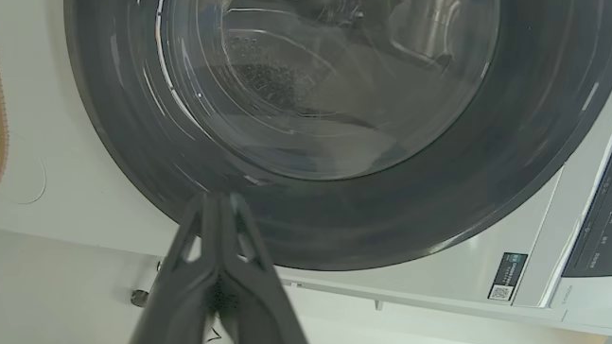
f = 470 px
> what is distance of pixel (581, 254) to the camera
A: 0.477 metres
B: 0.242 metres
A
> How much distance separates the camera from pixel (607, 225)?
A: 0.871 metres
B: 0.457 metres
B
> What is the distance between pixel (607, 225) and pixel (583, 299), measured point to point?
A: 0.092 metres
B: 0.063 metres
A
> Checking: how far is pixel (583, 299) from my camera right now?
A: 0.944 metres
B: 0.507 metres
B
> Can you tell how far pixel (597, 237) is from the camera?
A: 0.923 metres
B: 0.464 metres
B
